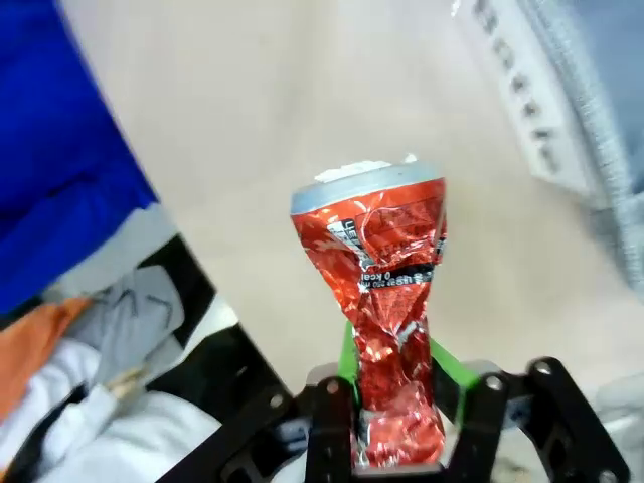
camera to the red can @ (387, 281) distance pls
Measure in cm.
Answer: around 10.5 cm
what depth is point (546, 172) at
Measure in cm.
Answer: around 17.4 cm
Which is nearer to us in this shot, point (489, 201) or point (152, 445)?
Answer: point (489, 201)
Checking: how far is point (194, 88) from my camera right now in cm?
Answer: around 27.8 cm
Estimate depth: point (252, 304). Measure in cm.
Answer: around 36.3 cm
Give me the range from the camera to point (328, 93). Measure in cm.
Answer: around 23.9 cm
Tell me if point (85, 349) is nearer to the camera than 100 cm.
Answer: yes
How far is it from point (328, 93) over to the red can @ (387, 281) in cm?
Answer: around 17.8 cm
